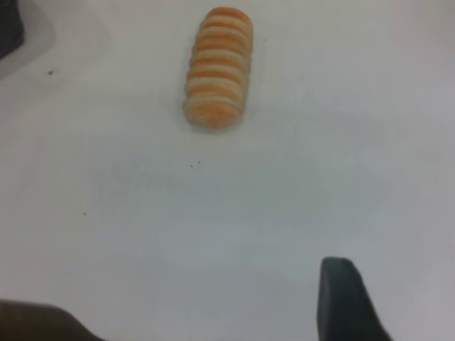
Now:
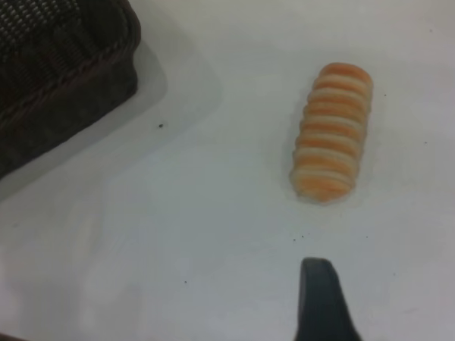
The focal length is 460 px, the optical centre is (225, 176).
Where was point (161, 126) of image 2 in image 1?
[51, 73]
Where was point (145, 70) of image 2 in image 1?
[33, 22]
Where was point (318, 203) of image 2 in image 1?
[211, 133]
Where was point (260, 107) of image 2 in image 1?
[152, 52]
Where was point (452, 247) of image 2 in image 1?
[329, 160]
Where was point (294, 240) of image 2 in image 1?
[192, 167]
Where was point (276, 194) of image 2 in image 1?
[172, 128]
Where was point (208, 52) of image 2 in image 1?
[97, 5]
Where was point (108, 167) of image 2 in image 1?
out of view
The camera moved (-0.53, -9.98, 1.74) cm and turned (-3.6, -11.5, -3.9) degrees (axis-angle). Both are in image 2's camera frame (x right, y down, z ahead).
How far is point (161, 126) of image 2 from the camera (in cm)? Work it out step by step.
Same point in image 1: (51, 73)
Lens distortion: small
With the camera's turn undone = (51, 73) rotated by (3.6, 11.5, 3.9) degrees = (156, 40)
Parallax in y = 40 - 126 = -86 px
Pixels from centre = 40 - 176 = -136 px
Depth = (focal length * move down - pixels from centre * move ahead) / parallax = (460 * (-9.98) - (-136) * 1.74) / (-86) = (-4590.8 - (-236.64)) / (-86) = -4354.16 / (-86) = 50.6 cm
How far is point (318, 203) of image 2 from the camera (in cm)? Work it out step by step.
Same point in image 1: (211, 133)
Lens distortion: small
With the camera's turn undone = (211, 133) rotated by (3.6, 11.5, 3.9) degrees = (308, 105)
Parallax in y = 105 - 203 = -98 px
Pixels from centre = 105 - 176 = -71 px
Depth = (focal length * move down - pixels from centre * move ahead) / parallax = (460 * (-9.98) - (-71) * 1.74) / (-98) = (-4590.8 - (-123.54)) / (-98) = -4467.26 / (-98) = 45.6 cm
